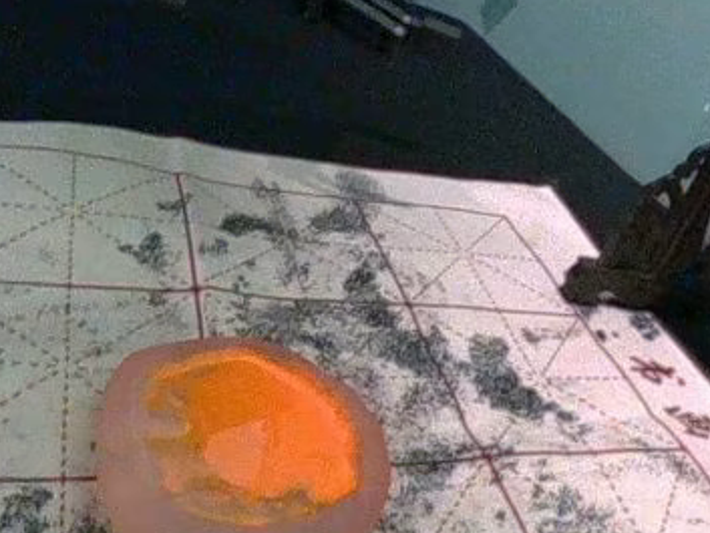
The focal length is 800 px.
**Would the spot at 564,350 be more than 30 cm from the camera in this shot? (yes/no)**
Yes

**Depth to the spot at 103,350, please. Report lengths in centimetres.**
The spot at 103,350 appears at a camera distance of 29.8 cm.

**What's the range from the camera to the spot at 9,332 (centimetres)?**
Measured from the camera, the spot at 9,332 is 29.2 cm away.

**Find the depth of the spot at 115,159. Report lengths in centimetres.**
The depth of the spot at 115,159 is 41.4 cm.

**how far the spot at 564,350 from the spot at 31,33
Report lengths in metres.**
Straight-line distance, the spot at 564,350 to the spot at 31,33: 0.384 m.

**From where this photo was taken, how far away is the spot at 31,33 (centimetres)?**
The spot at 31,33 lies at roughly 52.1 cm from the camera.

